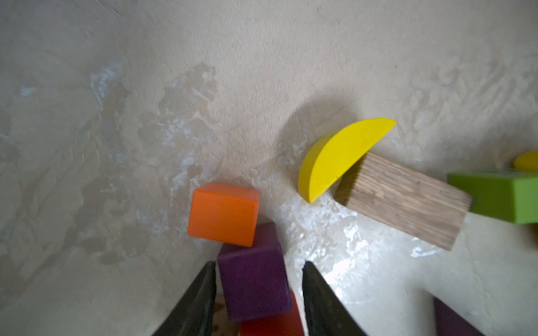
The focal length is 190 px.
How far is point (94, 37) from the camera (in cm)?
10.1
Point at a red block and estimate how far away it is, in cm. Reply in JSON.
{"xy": [270, 324], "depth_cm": 8.1}
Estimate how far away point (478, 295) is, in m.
0.107
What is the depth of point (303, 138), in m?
0.102
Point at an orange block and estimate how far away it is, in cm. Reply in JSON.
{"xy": [224, 213], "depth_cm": 7.8}
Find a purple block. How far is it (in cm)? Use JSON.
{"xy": [253, 279], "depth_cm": 7.8}
